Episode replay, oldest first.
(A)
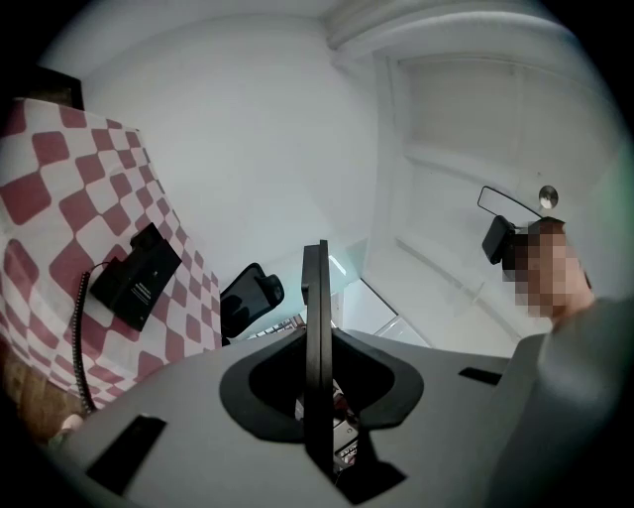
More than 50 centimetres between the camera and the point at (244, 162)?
yes
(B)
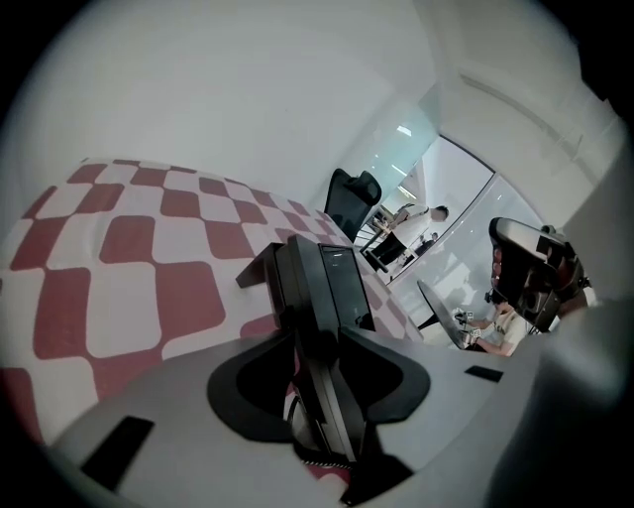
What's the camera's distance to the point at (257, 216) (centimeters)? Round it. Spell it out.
thirty centimetres
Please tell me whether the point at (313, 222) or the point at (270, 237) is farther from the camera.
the point at (313, 222)
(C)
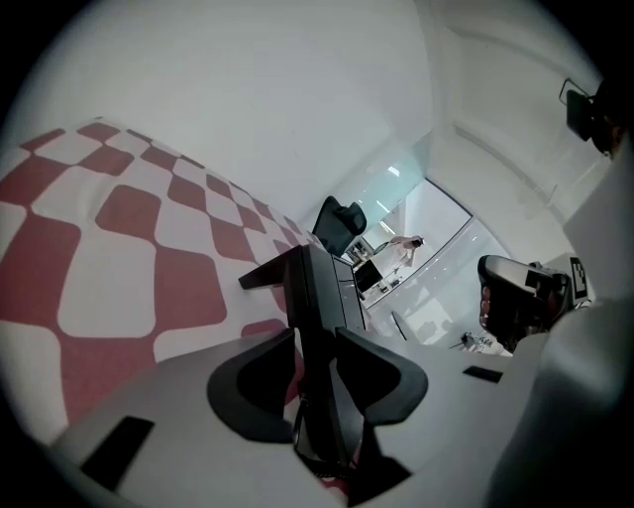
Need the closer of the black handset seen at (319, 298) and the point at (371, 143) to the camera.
the black handset seen at (319, 298)
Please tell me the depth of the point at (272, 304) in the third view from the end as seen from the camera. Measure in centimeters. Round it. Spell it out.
one hundred twenty-nine centimetres
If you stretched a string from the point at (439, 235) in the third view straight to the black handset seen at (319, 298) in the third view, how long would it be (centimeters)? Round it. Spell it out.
two hundred thirty centimetres
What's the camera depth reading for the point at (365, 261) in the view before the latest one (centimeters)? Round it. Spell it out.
fifty-two centimetres
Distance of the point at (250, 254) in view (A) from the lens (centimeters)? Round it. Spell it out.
one hundred thirty-three centimetres
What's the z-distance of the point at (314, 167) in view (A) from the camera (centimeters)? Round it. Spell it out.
one hundred nineteen centimetres
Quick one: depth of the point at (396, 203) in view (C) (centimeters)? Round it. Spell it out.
one hundred ninety-one centimetres
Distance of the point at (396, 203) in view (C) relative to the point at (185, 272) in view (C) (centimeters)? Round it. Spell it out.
two hundred thirty-two centimetres
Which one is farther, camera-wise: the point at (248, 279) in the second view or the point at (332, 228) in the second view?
the point at (332, 228) in the second view
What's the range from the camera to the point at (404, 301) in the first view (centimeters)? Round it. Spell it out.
two hundred one centimetres
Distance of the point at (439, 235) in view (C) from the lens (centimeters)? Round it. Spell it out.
one hundred sixty-nine centimetres
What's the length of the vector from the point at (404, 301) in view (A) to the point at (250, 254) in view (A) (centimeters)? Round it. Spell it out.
two hundred seventeen centimetres
